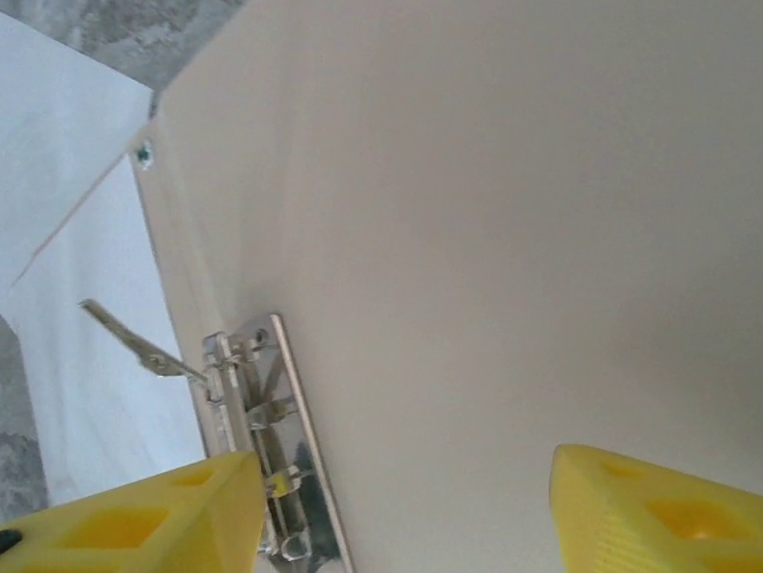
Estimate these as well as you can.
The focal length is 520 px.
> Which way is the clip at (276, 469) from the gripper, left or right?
Left.
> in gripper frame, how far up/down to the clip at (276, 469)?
7.1 centimeters down.
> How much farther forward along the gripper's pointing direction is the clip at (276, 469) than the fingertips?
7.1 centimeters.
